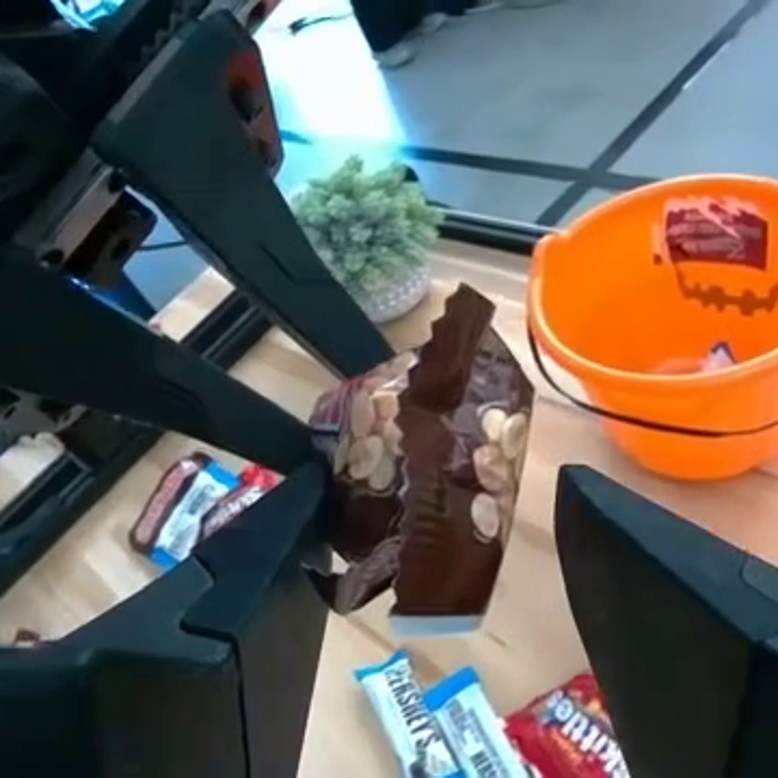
What move, in inches along the camera axes (x right, y up, z backward), would bring the gripper's fingertips exactly to the orange pail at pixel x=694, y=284?
(7.4, 3.3, -14.1)

Assuming the axes x right, y up, z backward, what is the location of the red packet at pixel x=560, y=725 in inches relative to the camera?
(3.4, -7.0, -14.3)

